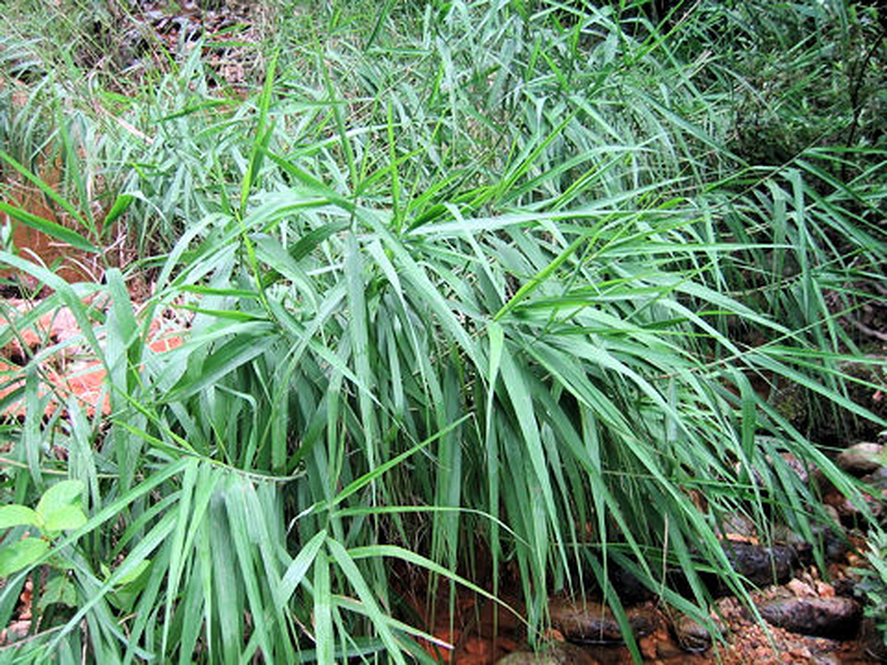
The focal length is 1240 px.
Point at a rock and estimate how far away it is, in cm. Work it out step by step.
Position in the image: (597, 621)
Edge pixels: (549, 616), (655, 625)
Apparent size = √((655 − 549)² + (625 − 616)²) = 106 px
Actual size ≈ 14.0 cm
Distance from the camera = focal length × actual size ÷ apparent size = 1240 × 14.0 ÷ 106 = 163.8 cm
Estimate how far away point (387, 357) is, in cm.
139.9
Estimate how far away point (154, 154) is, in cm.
183.6
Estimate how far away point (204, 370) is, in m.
1.309
